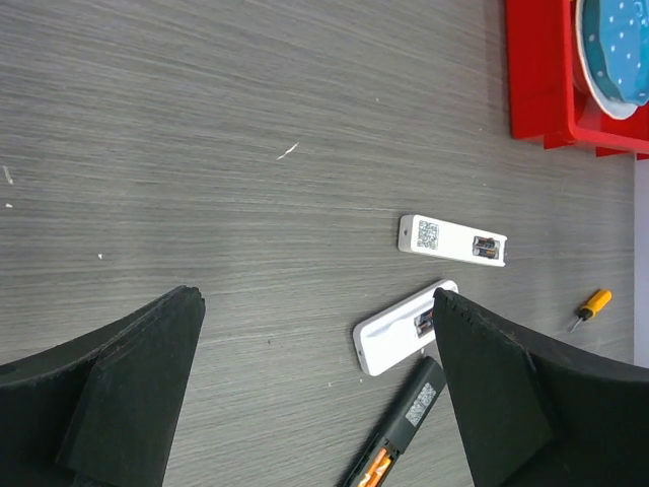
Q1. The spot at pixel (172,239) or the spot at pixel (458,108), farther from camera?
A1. the spot at pixel (458,108)

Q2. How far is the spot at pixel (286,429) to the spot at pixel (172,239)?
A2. about 17.8 centimeters

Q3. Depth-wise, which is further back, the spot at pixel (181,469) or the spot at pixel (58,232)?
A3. the spot at pixel (181,469)

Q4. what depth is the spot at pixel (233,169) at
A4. about 30.2 centimeters

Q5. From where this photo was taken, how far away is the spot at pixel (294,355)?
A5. about 32.9 centimeters

